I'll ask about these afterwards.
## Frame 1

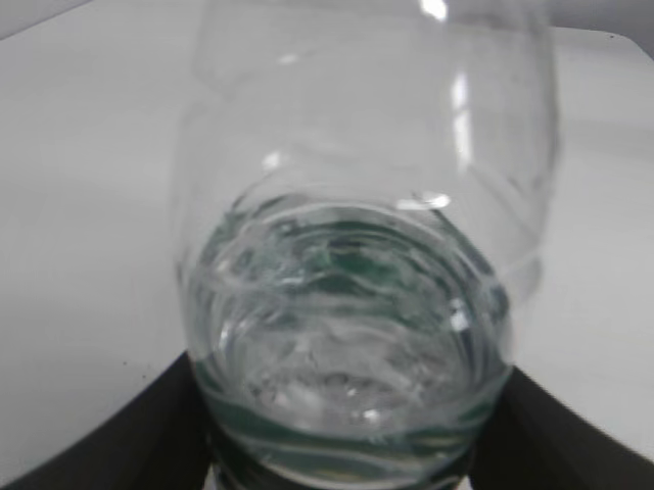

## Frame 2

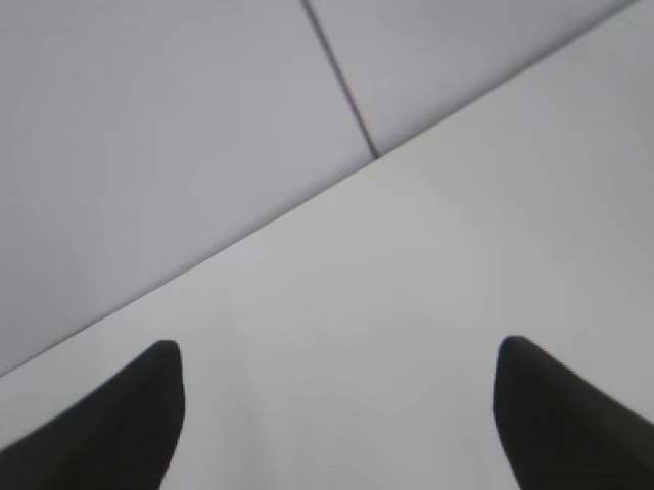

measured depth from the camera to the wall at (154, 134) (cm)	35.4
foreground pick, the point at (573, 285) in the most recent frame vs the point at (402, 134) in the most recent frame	point at (573, 285) in the most recent frame
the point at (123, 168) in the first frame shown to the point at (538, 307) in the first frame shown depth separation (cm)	7.3
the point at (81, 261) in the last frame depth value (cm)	39.2
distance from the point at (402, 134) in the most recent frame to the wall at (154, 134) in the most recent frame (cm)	18.9
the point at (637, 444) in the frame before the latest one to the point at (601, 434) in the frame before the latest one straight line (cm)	11.3
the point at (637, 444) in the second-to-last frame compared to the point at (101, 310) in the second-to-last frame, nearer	point at (637, 444) in the second-to-last frame
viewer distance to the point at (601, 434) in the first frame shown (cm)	8.0
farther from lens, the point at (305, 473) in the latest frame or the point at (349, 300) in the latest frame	point at (349, 300) in the latest frame
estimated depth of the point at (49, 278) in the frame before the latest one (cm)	21.5
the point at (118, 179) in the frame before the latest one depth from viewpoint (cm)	27.9
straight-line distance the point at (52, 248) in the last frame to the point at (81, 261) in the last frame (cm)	2.2
